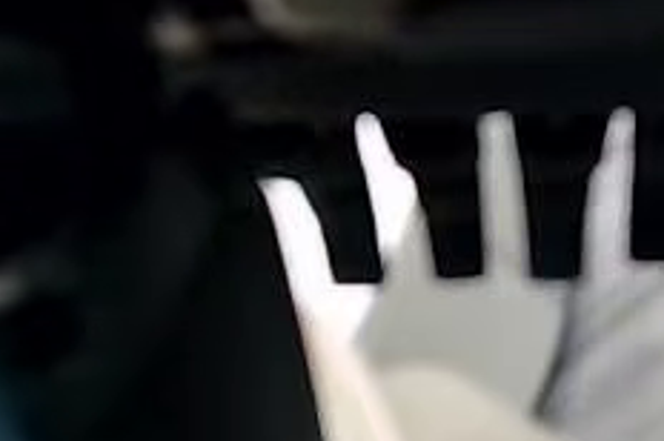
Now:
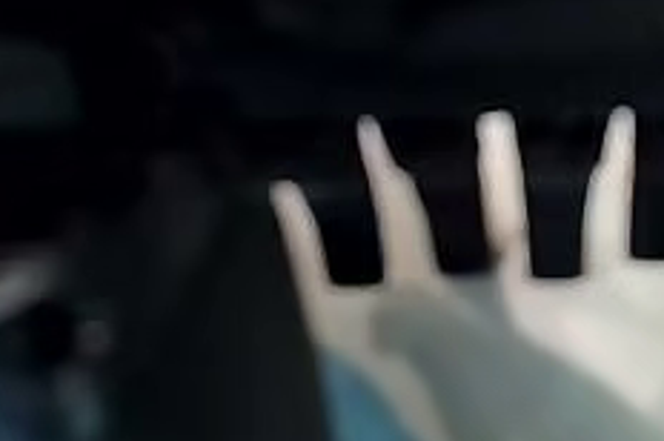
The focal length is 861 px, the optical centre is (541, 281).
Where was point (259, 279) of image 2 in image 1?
on the gripper
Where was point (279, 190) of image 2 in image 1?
on the gripper
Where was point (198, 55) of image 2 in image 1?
on the gripper
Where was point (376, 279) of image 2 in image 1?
on the gripper
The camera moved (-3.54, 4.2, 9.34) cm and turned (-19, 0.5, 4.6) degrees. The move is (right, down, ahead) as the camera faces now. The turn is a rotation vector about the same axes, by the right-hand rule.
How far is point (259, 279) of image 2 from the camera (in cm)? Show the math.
In image 1: it moves with the camera, so can't triangulate
Depth by eye ~ 9.5 cm
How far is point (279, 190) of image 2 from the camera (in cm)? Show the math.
In image 1: it moves with the camera, so can't triangulate
Depth by eye ~ 9.7 cm
